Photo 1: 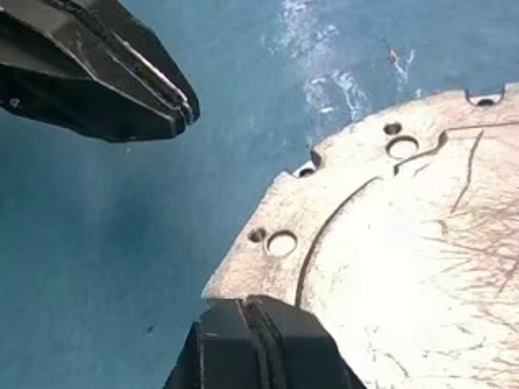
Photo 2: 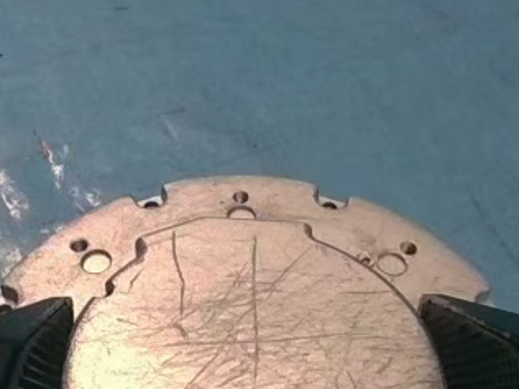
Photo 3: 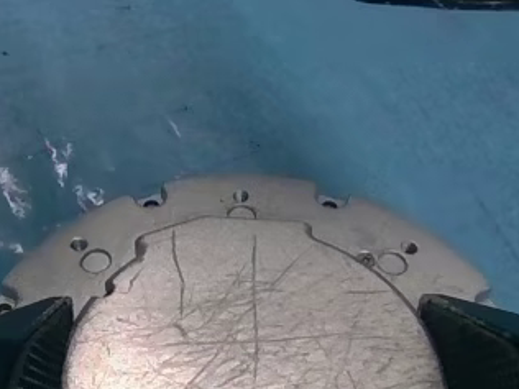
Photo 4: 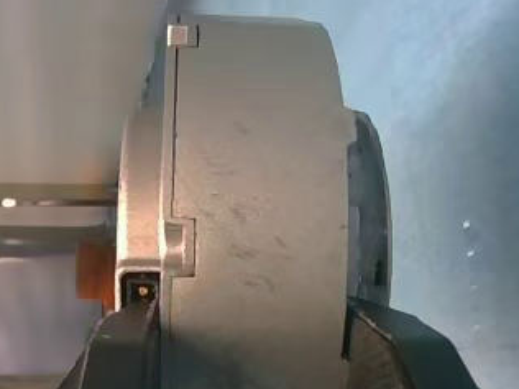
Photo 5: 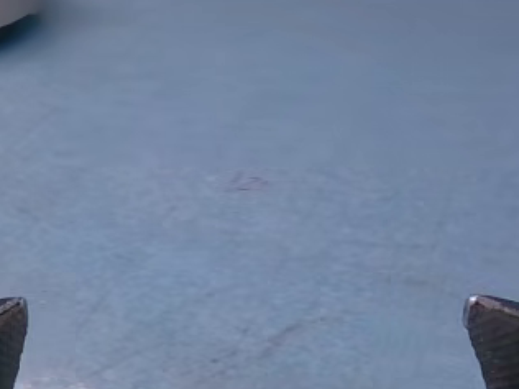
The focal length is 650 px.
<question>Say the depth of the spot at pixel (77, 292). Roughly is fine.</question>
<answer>About 18 cm.</answer>
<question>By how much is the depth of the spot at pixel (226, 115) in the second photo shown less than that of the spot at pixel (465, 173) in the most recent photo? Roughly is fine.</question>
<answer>4 cm.</answer>
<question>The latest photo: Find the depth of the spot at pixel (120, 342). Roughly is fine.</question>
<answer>About 17 cm.</answer>
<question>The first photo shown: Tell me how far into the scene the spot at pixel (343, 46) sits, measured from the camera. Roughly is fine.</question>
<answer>About 24 cm.</answer>
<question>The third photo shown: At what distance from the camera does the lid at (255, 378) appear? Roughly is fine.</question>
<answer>About 9 cm.</answer>
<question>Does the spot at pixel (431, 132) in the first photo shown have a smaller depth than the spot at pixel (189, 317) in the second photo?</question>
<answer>No.</answer>
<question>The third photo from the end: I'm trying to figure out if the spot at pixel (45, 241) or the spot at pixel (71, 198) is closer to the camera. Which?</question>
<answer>The spot at pixel (45, 241).</answer>
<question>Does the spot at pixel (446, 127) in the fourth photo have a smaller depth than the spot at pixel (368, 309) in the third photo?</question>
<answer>No.</answer>
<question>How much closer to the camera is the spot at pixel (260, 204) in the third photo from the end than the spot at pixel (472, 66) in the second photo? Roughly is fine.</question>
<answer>10 cm.</answer>
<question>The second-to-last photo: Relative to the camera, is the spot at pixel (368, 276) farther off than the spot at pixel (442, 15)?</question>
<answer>No.</answer>
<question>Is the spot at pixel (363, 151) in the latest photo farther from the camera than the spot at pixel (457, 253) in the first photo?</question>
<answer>Yes.</answer>
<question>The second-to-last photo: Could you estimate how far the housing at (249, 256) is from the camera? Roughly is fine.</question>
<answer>About 9 cm.</answer>
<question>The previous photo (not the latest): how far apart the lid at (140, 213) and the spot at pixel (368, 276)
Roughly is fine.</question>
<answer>About 4 cm.</answer>
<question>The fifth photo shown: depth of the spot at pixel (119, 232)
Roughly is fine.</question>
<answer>About 20 cm.</answer>
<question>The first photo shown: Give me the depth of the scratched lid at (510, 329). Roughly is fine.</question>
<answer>About 10 cm.</answer>
